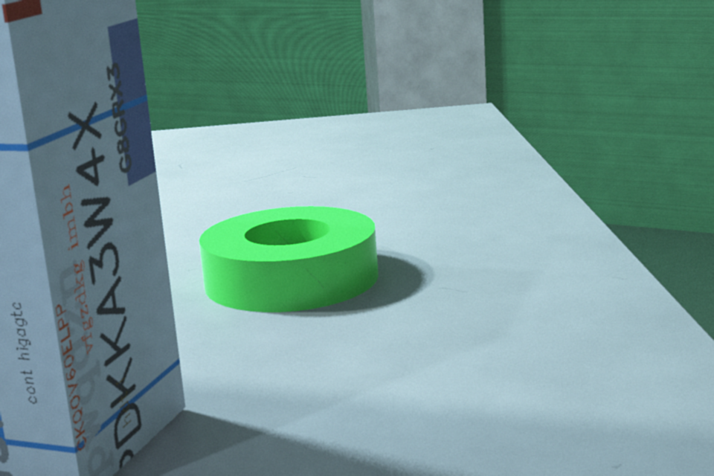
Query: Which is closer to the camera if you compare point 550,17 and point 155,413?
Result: Point 155,413
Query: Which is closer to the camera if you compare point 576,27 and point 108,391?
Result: Point 108,391
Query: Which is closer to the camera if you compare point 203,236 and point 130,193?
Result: Point 130,193
